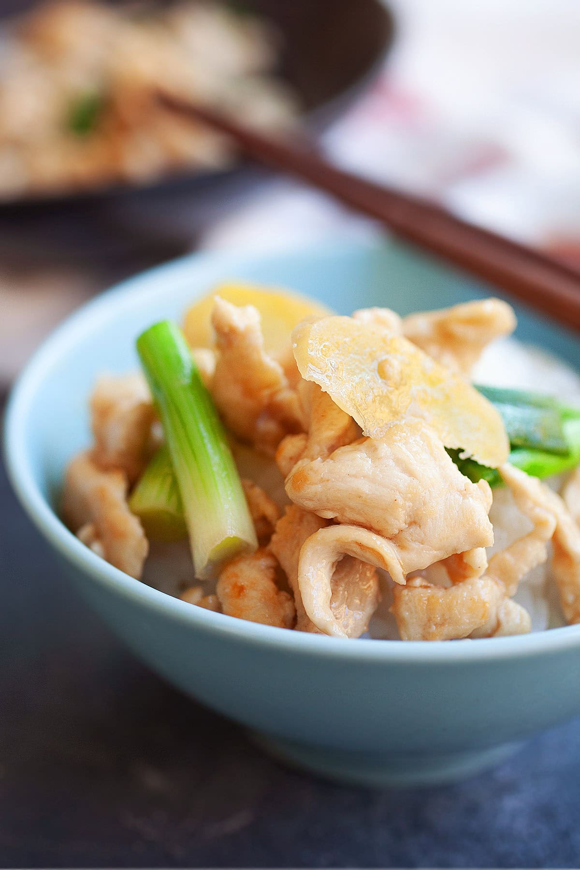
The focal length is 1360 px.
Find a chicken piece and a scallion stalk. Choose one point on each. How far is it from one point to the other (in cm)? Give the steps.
Chicken piece: pixel (399, 495), depth ≈ 21.4 cm
Scallion stalk: pixel (197, 451), depth ≈ 23.9 cm
Gap across the image ≈ 3.4 cm
Depth gap = 23.9 - 21.4 = 2.5 cm
Total distance = sqrt(gap across the image^2 + depth gap^2) = sqrt(3.4^2 + 2.5^2) = 4.2 cm
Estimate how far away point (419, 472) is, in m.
0.216
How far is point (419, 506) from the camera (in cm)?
21.5
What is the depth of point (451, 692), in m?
0.216
